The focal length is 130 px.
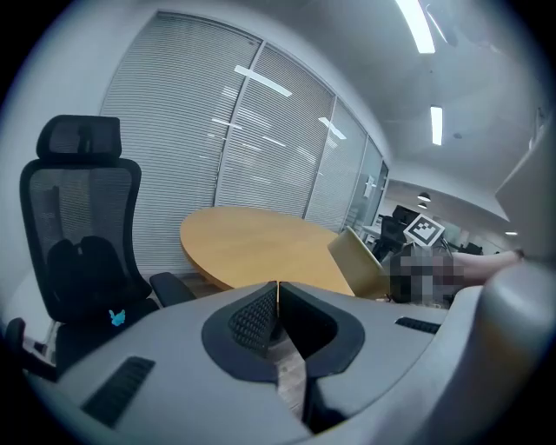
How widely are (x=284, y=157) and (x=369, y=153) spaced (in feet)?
8.147

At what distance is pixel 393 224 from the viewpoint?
1.396 metres

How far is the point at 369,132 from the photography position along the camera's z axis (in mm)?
2217

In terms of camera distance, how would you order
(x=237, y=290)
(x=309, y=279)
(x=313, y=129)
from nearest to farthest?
(x=237, y=290)
(x=309, y=279)
(x=313, y=129)

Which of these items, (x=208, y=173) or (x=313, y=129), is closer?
(x=208, y=173)

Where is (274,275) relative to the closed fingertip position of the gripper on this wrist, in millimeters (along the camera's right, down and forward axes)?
(-20, 114, 283)

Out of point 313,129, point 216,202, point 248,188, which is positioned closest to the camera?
point 216,202

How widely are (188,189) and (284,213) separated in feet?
3.648

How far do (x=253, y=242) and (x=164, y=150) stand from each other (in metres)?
1.072

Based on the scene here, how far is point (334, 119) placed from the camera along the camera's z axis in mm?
1627

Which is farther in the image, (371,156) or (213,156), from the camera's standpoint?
(371,156)

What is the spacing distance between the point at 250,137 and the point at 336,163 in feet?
4.882

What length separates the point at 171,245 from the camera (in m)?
1.058

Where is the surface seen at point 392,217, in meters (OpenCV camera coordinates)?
(1.505, -0.054, 1.426)

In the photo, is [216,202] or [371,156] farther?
[371,156]

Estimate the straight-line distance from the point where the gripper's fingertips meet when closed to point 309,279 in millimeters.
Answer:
338

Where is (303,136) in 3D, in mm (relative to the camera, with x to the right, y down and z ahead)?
(305, -1052, 1443)

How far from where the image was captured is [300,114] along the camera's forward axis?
1303 mm

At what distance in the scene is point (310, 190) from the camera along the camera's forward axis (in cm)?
181.8

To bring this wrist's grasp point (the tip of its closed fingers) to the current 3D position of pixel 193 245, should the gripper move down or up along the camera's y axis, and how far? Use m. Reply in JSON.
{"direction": "down", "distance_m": 0.033}

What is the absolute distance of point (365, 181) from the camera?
108.27 inches

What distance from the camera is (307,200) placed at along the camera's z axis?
185.3cm

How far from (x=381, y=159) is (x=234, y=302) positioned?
4.622 m

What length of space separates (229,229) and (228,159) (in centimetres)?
78.6

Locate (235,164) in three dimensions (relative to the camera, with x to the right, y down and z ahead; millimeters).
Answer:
(-406, -539, 1146)

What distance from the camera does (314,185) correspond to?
1.809 meters

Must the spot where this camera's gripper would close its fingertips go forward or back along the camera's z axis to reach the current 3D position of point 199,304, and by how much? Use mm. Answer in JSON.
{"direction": "back", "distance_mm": 43}
